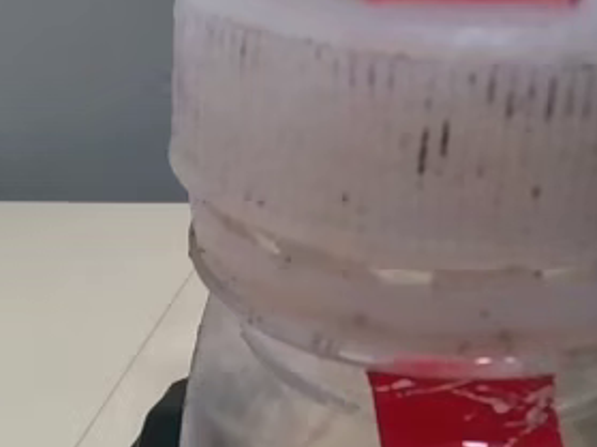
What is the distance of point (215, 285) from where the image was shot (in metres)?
0.064

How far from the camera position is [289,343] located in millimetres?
61

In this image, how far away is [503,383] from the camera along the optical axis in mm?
59

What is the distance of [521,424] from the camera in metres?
0.059

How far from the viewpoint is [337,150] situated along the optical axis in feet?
0.190

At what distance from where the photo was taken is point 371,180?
58 mm

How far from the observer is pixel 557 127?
59 mm
